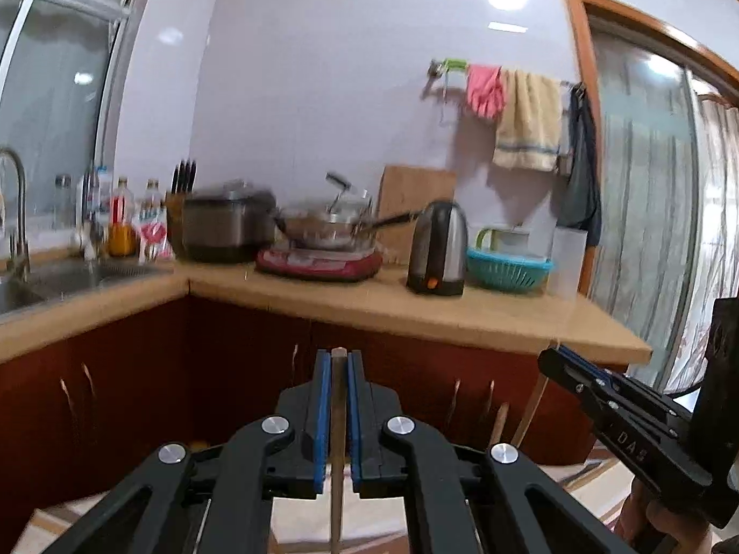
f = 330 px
<question>Tell me how long the kettle at (x=436, y=265) is, end to end. I need it in mm.</question>
<answer>217 millimetres.</answer>
<question>distance from camera to the teal basket at (x=502, y=272)? I need it in mm.</question>
<answer>832 millimetres.</answer>
<question>Could you estimate how far the kettle at (x=436, y=265) is from the camera? I need it in mm.</question>
<answer>746 millimetres.</answer>
